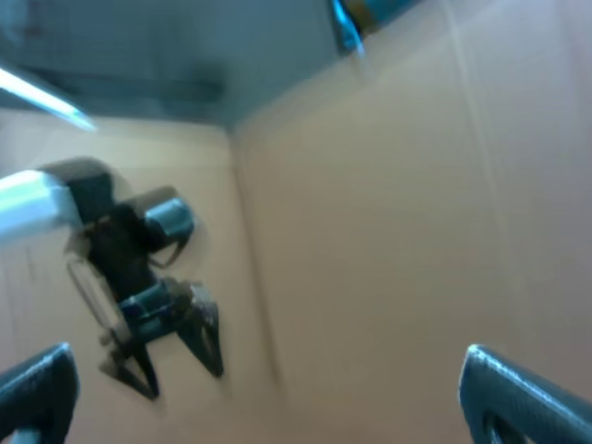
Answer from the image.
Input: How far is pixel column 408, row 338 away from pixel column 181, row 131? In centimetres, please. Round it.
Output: 75 cm
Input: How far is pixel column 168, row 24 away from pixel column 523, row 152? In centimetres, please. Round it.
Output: 275 cm
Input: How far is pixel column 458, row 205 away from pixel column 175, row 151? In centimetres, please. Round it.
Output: 70 cm
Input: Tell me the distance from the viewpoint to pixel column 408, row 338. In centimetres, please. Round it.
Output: 80 cm
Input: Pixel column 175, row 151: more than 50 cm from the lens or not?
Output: Yep
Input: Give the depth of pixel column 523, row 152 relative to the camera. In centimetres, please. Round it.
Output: 62 cm
